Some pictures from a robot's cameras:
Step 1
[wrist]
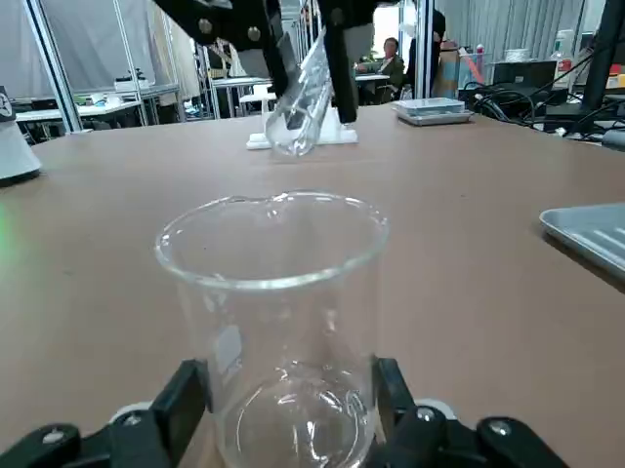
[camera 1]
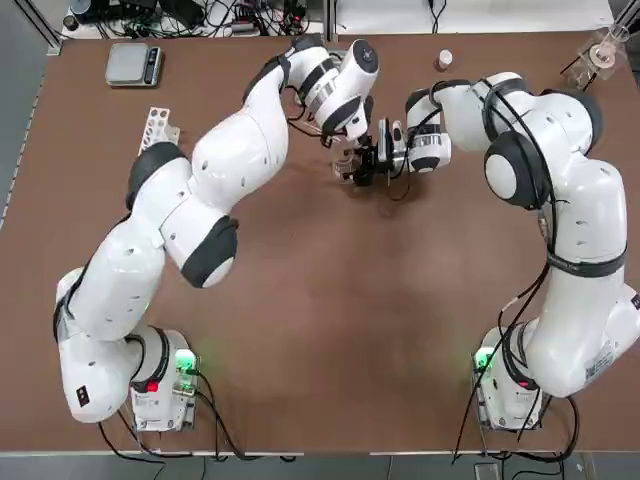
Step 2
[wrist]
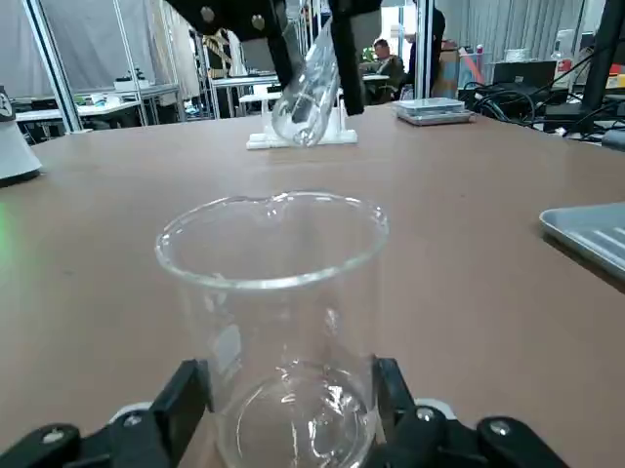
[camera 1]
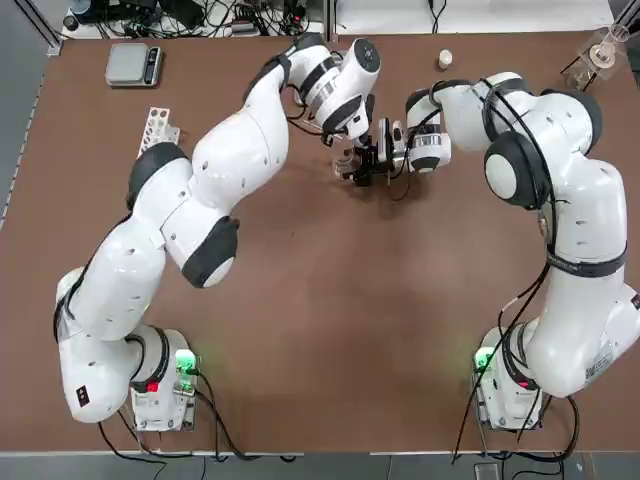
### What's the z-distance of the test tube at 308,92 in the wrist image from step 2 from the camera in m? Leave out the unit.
0.282

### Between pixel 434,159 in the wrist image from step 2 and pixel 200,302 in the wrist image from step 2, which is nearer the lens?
pixel 200,302 in the wrist image from step 2

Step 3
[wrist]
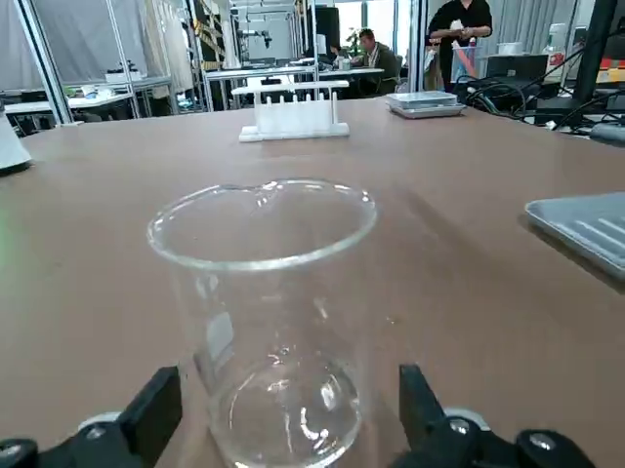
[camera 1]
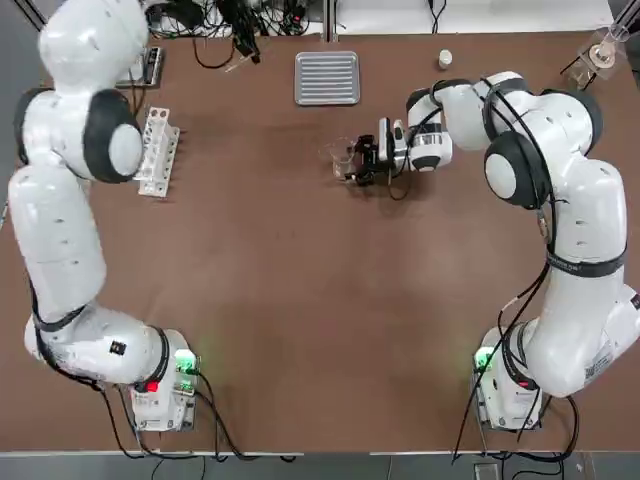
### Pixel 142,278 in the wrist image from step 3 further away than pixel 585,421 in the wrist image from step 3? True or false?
true

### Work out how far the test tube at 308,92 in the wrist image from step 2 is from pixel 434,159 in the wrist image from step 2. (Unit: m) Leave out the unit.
0.351

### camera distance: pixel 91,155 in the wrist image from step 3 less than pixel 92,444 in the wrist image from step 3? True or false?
false

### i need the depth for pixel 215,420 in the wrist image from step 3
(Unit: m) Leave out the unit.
0.170

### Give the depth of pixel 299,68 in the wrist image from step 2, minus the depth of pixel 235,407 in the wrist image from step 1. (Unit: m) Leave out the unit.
0.120

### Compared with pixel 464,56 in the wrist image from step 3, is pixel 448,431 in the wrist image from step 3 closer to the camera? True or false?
true

